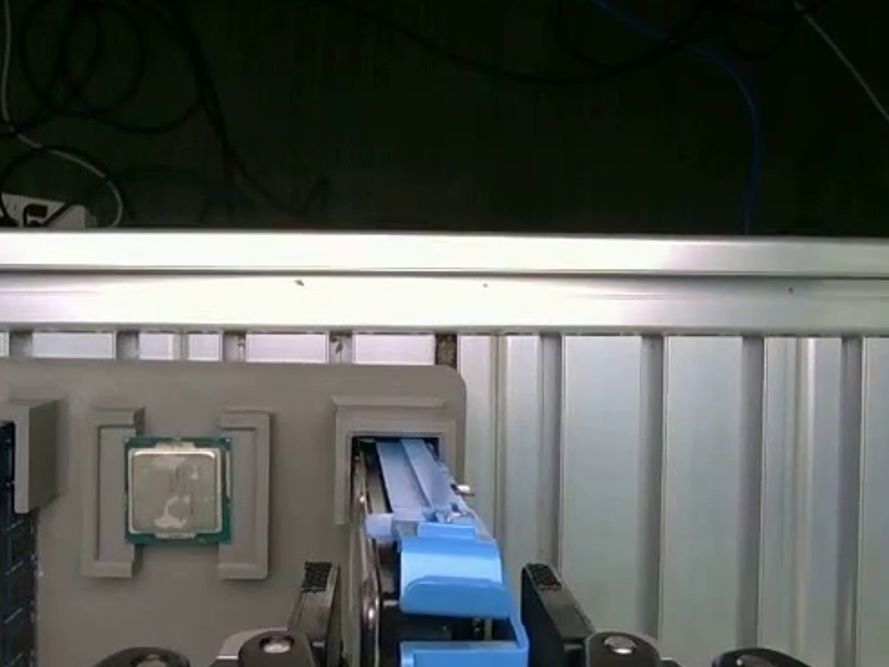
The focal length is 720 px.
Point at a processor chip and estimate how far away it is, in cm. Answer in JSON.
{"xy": [177, 474], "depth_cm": 24.7}
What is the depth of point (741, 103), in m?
1.127
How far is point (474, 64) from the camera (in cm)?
110.6
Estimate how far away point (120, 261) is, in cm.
26.6
